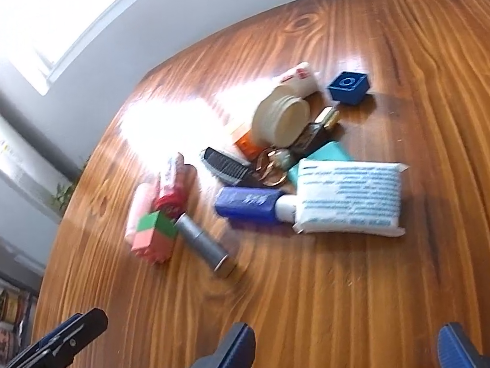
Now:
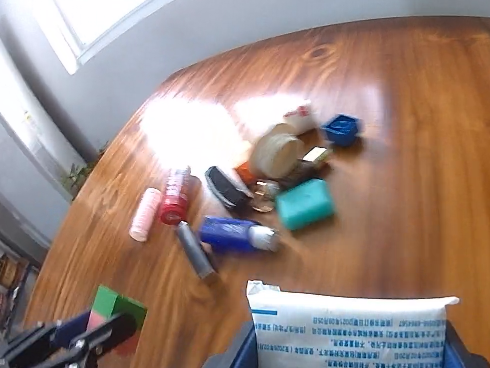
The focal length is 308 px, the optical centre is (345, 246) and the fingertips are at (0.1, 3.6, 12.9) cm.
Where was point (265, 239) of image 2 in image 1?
[290, 209]
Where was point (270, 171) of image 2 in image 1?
[277, 138]
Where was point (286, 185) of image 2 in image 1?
[297, 151]
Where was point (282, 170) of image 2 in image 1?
[290, 135]
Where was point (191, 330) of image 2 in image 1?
[213, 331]
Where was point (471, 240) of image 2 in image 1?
out of view
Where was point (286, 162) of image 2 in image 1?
[294, 127]
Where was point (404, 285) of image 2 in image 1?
[455, 237]
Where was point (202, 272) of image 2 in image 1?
[215, 264]
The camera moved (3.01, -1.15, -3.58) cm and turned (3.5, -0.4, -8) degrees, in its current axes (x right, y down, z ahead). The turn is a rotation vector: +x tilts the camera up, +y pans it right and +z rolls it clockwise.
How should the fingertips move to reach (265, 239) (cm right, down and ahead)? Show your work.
In image 1: (290, 209)
Lens distortion: too large to triangulate
Depth by eye ≈ 27.0 cm
Right of the camera ≈ -7.2 cm
Down from the camera ≈ -0.6 cm
From the fingertips = (right, down, depth) - fingertips = (-7.2, -0.6, 27.0) - (0.1, 3.6, 12.9) = (-7.3, -4.2, 14.1) cm
Between the fingers? no
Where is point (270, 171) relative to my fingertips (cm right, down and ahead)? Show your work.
In image 1: (277, 138)
Lens distortion: small
Without the rotation = (277, 138) rotated by (-3.5, 0.4, 8) degrees = (295, 151)
Disparity in x = 295 - 270 = 25 px
Pixels from centre = 295 - 345 = -50 px
Depth = (focal length · move right - pixels from centre · move ahead) / disparity = (308 · 3.01 - (-50) · (-3.58)) / 25 = (927.08 - 179) / 25 = 748.08 / 25 = 29.9 cm
Right of the camera ≈ -7.6 cm
Down from the camera ≈ -7.7 cm
From the fingertips = (right, down, depth) - fingertips = (-7.6, -7.7, 29.9) - (0.1, 3.6, 12.9) = (-7.7, -11.3, 17.0) cm
Between the fingers? no
